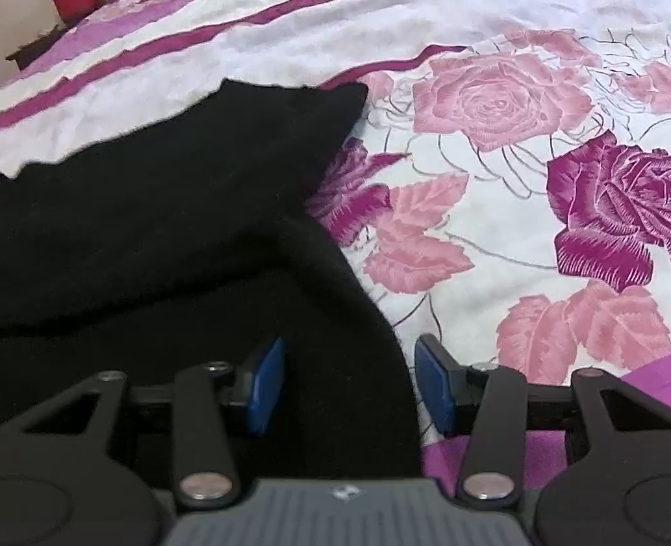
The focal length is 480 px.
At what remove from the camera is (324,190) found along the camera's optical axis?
0.24 meters

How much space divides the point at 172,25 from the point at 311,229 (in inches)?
26.82

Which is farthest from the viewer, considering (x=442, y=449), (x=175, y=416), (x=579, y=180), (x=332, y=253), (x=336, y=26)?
(x=336, y=26)

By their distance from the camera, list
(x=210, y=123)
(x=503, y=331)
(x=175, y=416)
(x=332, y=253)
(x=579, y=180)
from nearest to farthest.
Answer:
(x=175, y=416), (x=503, y=331), (x=332, y=253), (x=579, y=180), (x=210, y=123)

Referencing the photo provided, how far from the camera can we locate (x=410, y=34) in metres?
0.36

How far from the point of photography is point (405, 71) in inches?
12.43

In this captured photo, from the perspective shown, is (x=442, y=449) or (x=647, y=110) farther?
(x=647, y=110)

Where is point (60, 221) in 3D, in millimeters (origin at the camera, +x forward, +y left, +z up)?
(276, 178, 30)

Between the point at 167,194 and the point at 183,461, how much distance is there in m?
0.23

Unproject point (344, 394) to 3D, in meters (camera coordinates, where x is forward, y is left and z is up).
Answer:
(0.142, -0.003, -0.036)

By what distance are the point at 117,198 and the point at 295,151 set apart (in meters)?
0.12

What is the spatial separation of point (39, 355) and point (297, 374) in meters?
0.12

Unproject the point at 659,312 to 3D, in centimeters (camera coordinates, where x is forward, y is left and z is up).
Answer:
(14.3, -11.4, -1.6)

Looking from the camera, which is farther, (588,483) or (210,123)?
(210,123)

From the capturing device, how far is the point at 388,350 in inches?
5.77

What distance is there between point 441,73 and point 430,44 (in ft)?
0.18

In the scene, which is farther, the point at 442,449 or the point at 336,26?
the point at 336,26

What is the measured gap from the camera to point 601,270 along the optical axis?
16.2cm

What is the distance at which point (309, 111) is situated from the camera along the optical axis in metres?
0.29

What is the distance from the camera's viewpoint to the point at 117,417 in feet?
0.24

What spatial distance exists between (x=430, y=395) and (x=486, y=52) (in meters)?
0.28

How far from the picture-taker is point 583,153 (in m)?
0.21

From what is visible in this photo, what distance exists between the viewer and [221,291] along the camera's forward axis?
18.3 centimetres
